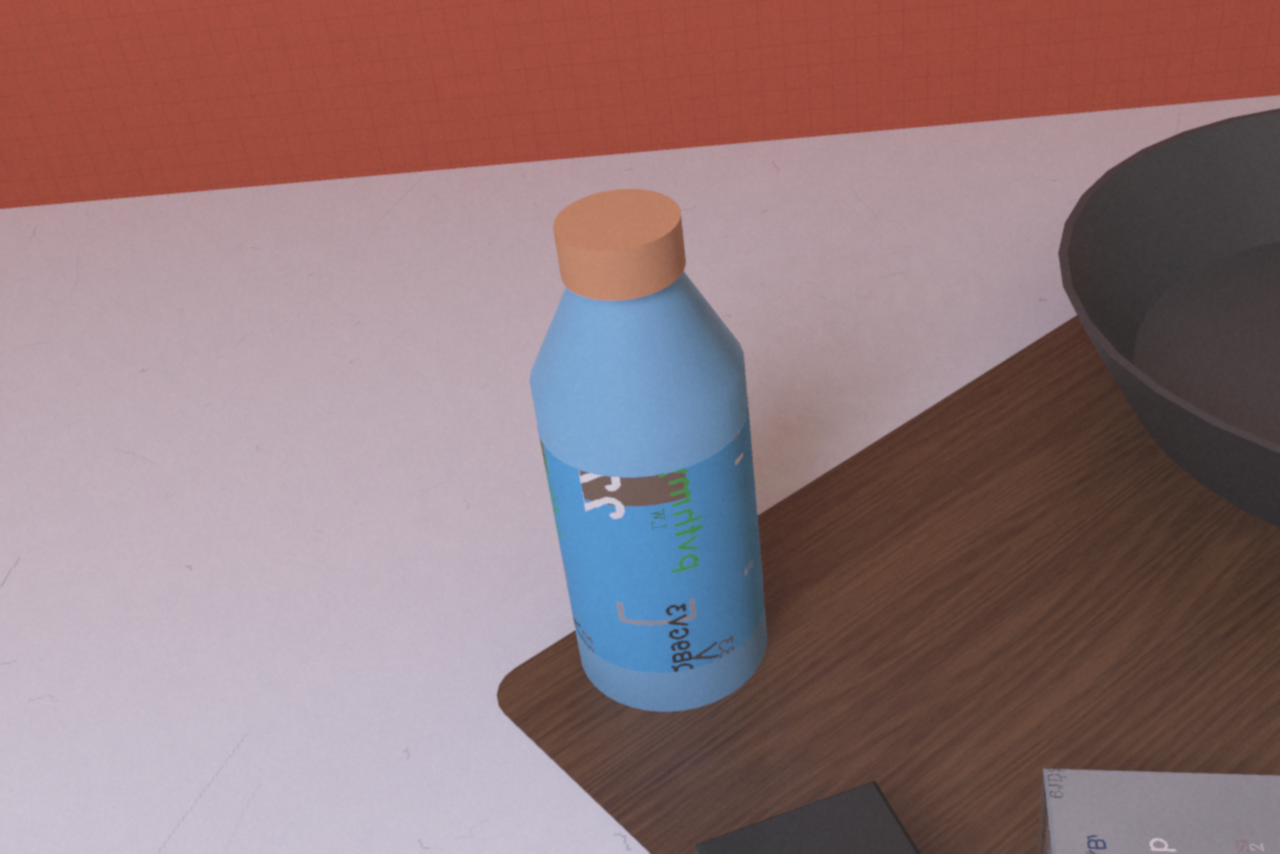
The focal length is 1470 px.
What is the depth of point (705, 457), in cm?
35.5
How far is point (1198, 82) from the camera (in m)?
0.859
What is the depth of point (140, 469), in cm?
52.2
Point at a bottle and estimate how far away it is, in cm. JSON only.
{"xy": [649, 461], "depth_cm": 35.0}
